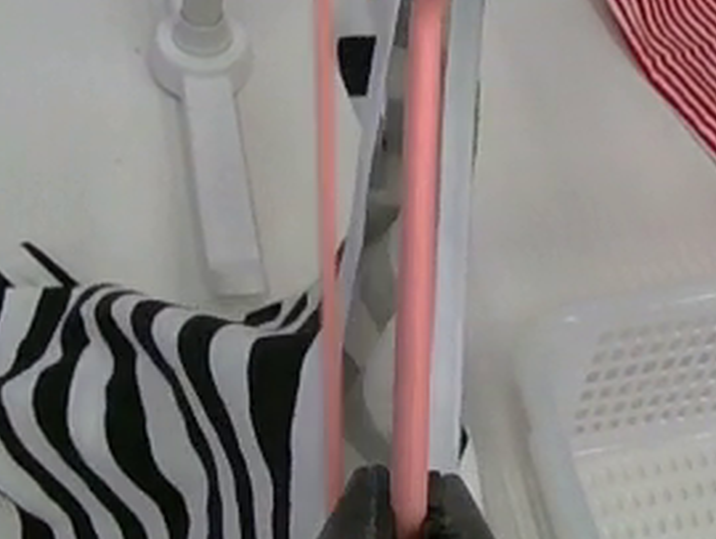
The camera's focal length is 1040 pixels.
Query: Given 26 cm, is point (239, 290) nearer the camera than that?
Result: No.
Query: When you look at this picture and think about how far things are from the camera, which would you say is nearer, point (600, 189) or point (232, 412)?
Result: Should be point (232, 412).
Query: what is distance of point (407, 465) to the camera
Result: I'd say 12.8 cm.
Query: What is the Euclidean distance between point (19, 481) and point (693, 285)?
Result: Approximately 34.2 cm.
Query: I want to know how far point (38, 521) is from the camera.
Result: It's 49.7 cm away.
Query: What's the as-the-crow-flies distance from point (600, 189) to point (407, 465)?
Result: The distance is about 55.5 cm.
Query: What's the distance from my viewpoint to point (19, 481)?
Result: Its depth is about 50.8 cm.
